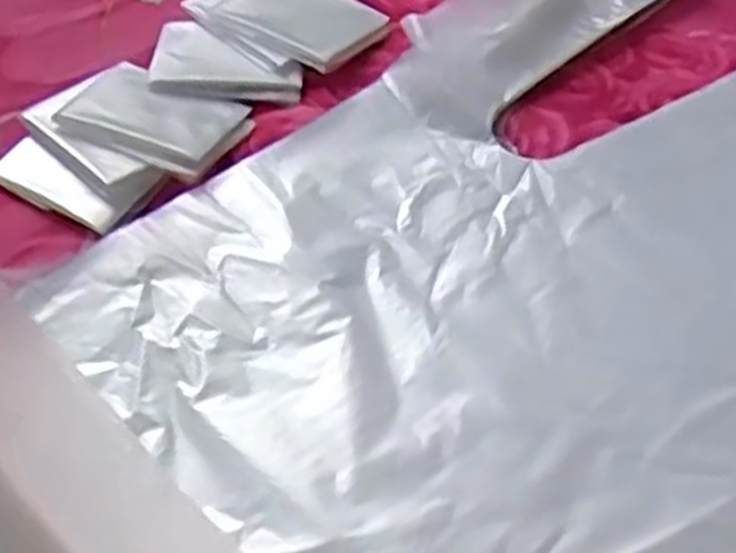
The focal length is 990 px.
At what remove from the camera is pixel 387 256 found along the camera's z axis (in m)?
0.468

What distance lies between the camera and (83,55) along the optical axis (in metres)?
0.559

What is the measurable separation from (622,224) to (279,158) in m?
0.169

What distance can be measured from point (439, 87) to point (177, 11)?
0.563 ft

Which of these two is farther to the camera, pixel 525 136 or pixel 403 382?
pixel 525 136

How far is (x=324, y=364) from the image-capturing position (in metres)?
0.434

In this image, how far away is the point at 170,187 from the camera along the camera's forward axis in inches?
19.21

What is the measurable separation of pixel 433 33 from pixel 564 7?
0.273 feet

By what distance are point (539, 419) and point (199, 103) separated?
0.790 feet

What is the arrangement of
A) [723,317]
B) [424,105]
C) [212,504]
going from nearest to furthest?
[212,504], [723,317], [424,105]

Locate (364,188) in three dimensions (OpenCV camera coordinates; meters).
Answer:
(-0.002, -0.044, 0.492)

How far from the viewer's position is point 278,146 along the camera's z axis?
50.2 centimetres

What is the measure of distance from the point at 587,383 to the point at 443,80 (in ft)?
0.589

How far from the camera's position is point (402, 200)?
48.7 centimetres

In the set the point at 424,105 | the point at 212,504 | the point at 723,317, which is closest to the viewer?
the point at 212,504

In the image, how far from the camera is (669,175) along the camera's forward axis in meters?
0.488

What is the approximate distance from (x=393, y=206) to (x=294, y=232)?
0.166 ft

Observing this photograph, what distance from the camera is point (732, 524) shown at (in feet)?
1.293

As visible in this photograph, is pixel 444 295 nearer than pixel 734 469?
No

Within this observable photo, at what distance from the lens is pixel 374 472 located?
406mm

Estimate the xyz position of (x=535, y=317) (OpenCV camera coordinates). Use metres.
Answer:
(0.074, 0.018, 0.449)

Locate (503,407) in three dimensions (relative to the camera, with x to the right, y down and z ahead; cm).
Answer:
(5.7, 5.5, 42.3)

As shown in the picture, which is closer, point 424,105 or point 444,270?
point 444,270
